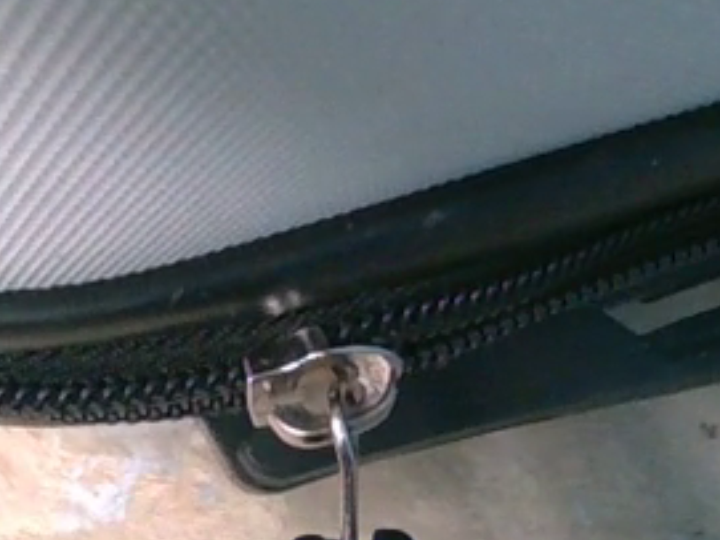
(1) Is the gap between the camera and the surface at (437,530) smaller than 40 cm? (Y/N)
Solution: Y
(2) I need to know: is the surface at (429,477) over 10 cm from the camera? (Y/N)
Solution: Y
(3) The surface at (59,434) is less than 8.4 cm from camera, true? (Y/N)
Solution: N
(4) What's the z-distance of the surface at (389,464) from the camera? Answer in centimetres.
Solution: 19.7 cm
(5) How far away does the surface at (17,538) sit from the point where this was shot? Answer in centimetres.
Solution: 18.2 cm
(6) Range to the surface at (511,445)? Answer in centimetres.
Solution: 20.3 cm
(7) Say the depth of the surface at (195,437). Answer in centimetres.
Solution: 19.3 cm
